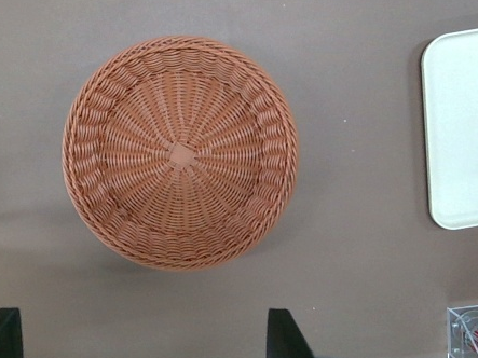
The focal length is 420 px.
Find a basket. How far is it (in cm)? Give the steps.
Location: (181, 140)
Edge pixels: (64, 153), (297, 153)
Size in the image = 297 − 64 = 233 px
Physical size ≈ 29.1 cm
Distance = focal length × physical size ÷ size in the image = 420 × 29.1 ÷ 233 = 52.5 cm
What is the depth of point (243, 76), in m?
0.518
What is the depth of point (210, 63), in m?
0.524
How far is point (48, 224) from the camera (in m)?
0.597
